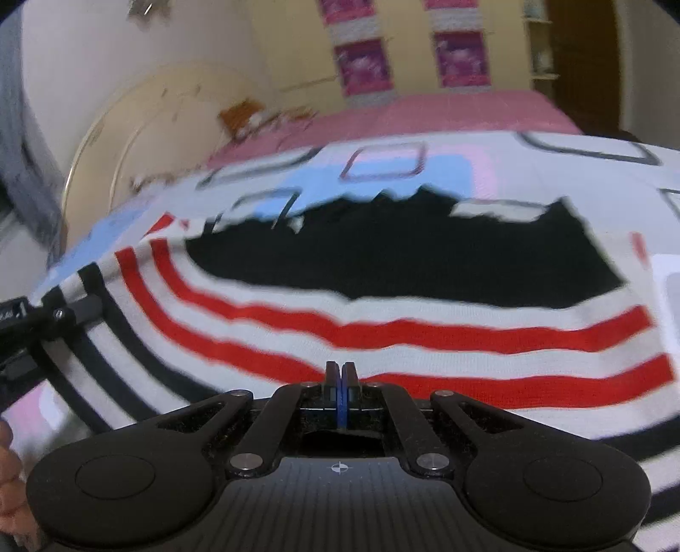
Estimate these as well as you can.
Depth of the spot at pixel x=133, y=76 from the viewer? Give it in centimetres. Roughly is fine. Reply in plain English.
Answer: Close to 101 centimetres.
Can you tell if the spot at pixel x=355, y=74 is more than 300 centimetres away from the camera? Return a boolean.
Answer: false
Between the spot at pixel x=424, y=293 and the spot at pixel x=152, y=116, what's the distance? Give it in centimetres. Roughly is fine. Reply in plain English.
Answer: That's roughly 162 centimetres.
Estimate the distance that separates the spot at pixel x=231, y=267 and the spot at pixel x=355, y=74. Give it in centimetres. Roughly is fine. Reply in plain English.
Answer: ~239 centimetres
What is the depth value of the spot at pixel x=424, y=293? Give it in centimetres. Roughly is fine. Reply in plain English.
Answer: Close to 21 centimetres.
What is the distance between the camera and the spot at pixel x=152, y=116? Give it in centimetres. Roughly is fine. Reply in plain English.
Answer: That's 117 centimetres.
In the actual world, the spot at pixel x=414, y=369 is how far from the spot at pixel x=136, y=180? Give it in centimetres. Roughly is fine. Reply in plain English.
Answer: It's about 145 centimetres.
